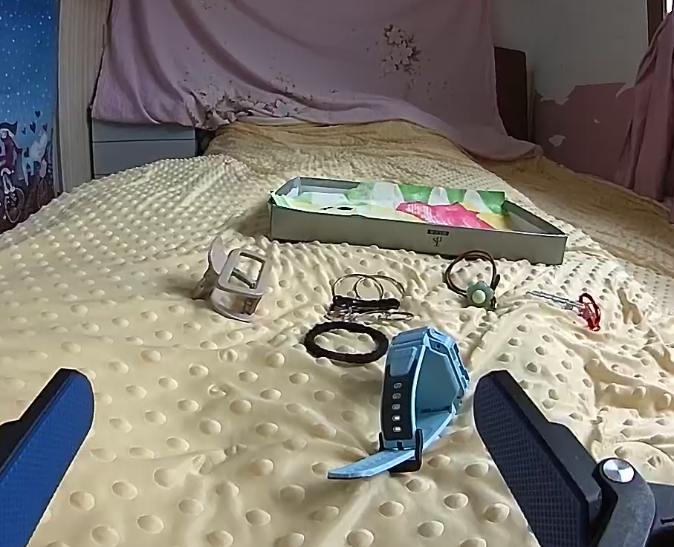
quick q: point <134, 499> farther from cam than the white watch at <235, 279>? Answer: No.
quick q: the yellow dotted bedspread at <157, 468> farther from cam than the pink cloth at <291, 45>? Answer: No.
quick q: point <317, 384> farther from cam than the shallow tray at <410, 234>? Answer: No.
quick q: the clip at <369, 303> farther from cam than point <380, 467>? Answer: Yes.
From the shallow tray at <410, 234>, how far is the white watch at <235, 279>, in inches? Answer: Just about 8.2 in.
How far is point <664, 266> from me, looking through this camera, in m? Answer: Its depth is about 0.674 m.
